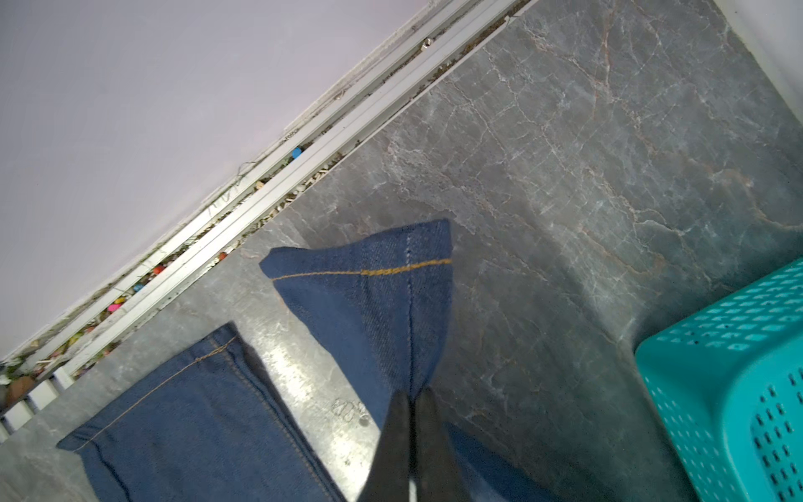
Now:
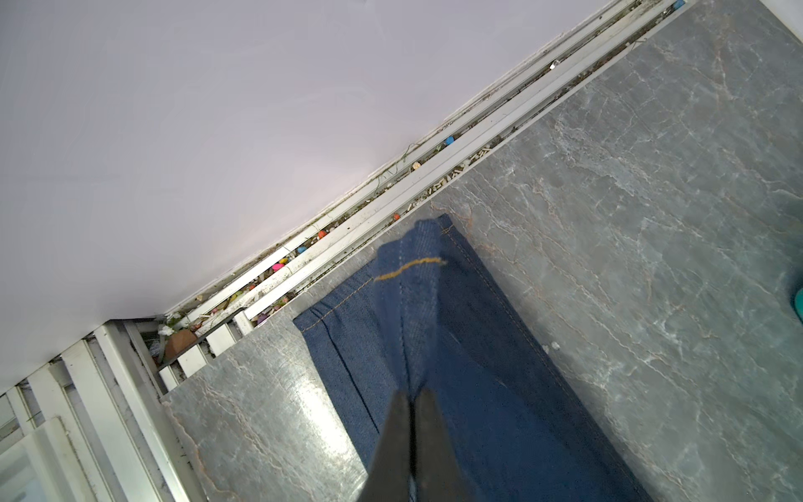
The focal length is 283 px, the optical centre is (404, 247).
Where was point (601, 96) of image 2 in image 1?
[448, 104]
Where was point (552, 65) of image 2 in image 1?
[424, 46]
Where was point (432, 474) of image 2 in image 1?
on the gripper
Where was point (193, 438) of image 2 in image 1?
out of view
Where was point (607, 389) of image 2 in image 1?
hidden
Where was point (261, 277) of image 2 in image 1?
[98, 320]
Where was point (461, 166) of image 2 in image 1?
[293, 193]
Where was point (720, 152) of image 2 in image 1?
[586, 175]
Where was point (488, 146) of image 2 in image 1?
[326, 166]
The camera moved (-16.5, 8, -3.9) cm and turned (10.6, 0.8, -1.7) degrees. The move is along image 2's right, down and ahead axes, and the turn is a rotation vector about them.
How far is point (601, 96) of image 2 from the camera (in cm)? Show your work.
Same point in image 1: (448, 104)
Lens distortion: small, but non-square pixels can throw off triangulation
Depth ≈ 28.7 cm
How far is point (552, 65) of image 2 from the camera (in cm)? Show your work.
Same point in image 1: (424, 46)
Lens distortion: small, but non-square pixels can throw off triangulation
Depth ≈ 34.5 cm
